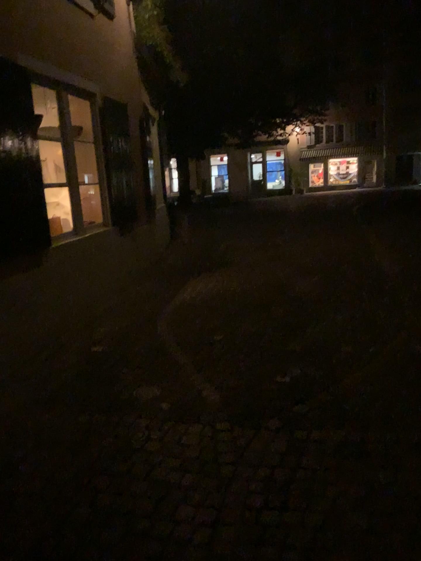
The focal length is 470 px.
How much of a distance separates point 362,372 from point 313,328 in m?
0.92

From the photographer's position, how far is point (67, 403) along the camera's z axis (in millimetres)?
3020

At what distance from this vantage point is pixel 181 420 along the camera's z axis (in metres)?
2.78

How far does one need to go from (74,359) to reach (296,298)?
238cm

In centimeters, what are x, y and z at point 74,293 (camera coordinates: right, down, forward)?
(-131, 19, 453)

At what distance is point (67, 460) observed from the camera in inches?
96.3

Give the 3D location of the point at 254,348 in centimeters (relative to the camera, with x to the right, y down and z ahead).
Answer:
(36, 60, 378)

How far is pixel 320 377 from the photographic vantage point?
10.5ft

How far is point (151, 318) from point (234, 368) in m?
1.43

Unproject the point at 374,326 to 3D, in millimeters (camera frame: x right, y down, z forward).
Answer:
(1425, 450, 4035)

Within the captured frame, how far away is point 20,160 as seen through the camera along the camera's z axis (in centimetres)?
358

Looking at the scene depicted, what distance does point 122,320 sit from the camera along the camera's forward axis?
4570 mm

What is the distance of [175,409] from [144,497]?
77 cm

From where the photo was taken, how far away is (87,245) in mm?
4844

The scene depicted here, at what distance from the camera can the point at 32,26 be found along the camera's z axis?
153 inches

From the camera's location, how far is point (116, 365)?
3566 mm
